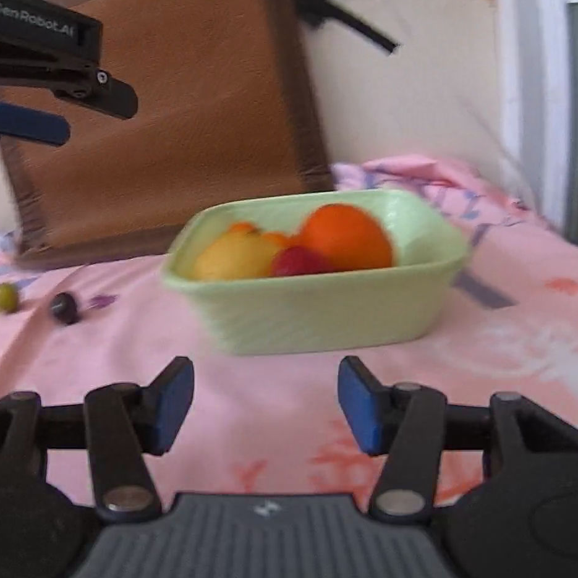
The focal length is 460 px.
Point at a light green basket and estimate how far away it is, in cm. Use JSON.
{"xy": [385, 305], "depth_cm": 22.9}
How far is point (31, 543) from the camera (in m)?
0.044
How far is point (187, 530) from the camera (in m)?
0.050
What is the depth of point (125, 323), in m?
0.306
